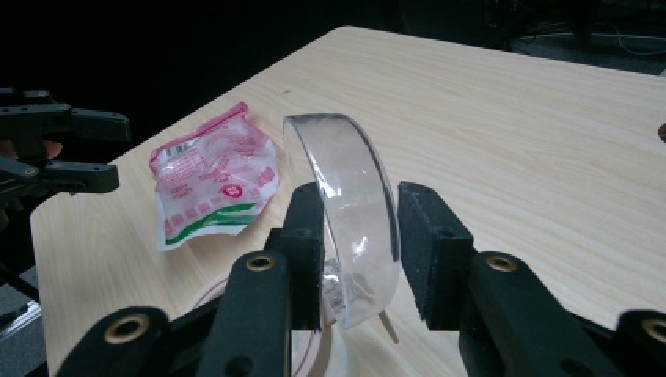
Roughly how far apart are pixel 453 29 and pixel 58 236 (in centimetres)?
155.3

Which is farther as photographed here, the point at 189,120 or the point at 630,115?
the point at 189,120

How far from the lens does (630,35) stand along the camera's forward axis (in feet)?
4.675

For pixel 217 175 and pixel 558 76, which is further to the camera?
pixel 558 76

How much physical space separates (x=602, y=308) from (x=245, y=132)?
0.366 metres

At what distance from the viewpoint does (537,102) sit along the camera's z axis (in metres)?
0.362

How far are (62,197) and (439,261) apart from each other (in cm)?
55.5

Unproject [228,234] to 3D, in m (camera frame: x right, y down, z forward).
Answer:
(-0.093, 0.041, 0.309)

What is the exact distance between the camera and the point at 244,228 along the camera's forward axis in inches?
13.30

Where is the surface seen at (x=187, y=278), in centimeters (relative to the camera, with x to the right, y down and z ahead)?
(-13.2, 8.2, 31.3)

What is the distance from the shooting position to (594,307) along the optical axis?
0.705 feet

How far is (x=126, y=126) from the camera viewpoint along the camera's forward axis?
28.2 cm

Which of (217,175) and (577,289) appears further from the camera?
(217,175)

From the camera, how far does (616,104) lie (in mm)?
333

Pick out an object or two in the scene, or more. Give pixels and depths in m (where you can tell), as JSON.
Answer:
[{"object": "bag", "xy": [212, 178], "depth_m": 0.357}, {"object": "lid", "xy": [346, 195]}]

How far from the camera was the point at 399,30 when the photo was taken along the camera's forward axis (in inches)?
58.75

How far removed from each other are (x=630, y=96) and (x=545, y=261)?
22.3 cm

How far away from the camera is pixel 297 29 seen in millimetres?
1205
